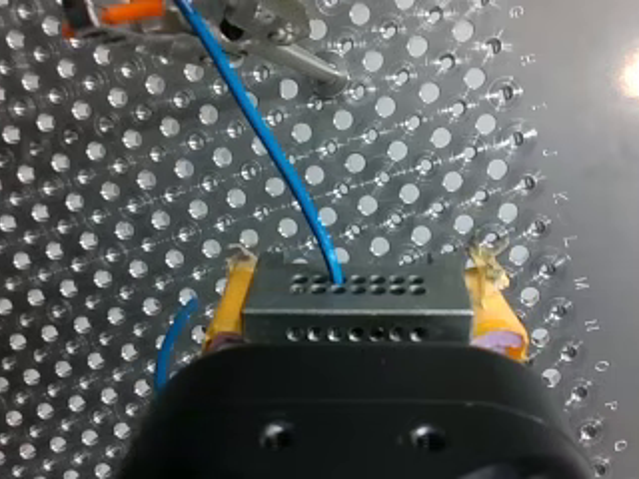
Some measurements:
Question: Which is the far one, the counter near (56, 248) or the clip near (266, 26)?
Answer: The counter.

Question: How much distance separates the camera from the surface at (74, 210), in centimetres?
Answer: 31.3 centimetres.

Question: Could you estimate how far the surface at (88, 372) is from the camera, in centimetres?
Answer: 32.7 centimetres.

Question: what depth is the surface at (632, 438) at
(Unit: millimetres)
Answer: 293 millimetres.

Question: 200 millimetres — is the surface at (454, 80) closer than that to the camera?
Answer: No.

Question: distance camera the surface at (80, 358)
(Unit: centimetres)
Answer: 32.6 centimetres.

